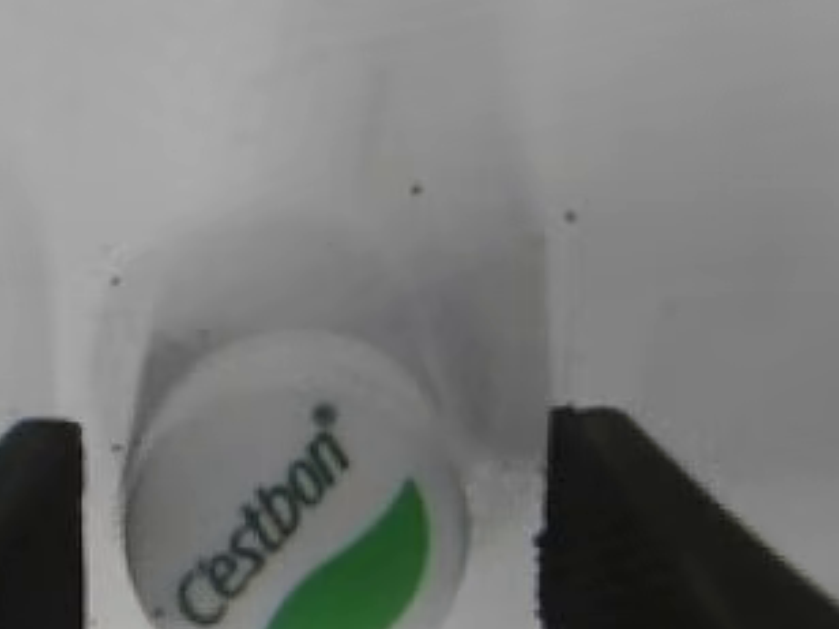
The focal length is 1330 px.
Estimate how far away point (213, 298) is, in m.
0.12
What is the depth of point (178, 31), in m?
0.11
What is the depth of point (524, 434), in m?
0.12
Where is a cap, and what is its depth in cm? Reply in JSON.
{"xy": [295, 540], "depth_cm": 11.0}
